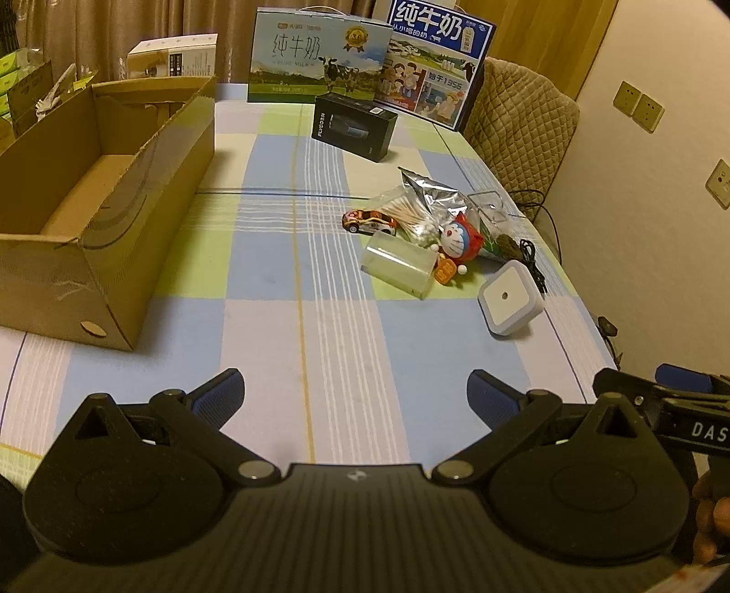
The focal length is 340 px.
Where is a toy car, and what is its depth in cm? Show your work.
Position in the image: (368, 220)
Opposite edges: (341, 221), (399, 224)
Apparent span = √((399 - 341)² + (224 - 221)²) = 58 px
Actual span ≈ 6.8 cm
Distance from the camera = focal length × actual span / apparent span = 340 × 6.8 / 58 = 39.9 cm
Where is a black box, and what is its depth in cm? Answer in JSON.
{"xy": [353, 125], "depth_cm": 48.7}
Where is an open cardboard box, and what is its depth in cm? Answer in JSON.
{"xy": [109, 255], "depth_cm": 18.6}
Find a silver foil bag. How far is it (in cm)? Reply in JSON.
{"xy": [434, 192], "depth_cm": 42.8}
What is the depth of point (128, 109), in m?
0.354
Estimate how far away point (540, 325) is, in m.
0.359
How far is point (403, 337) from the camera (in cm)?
31.2
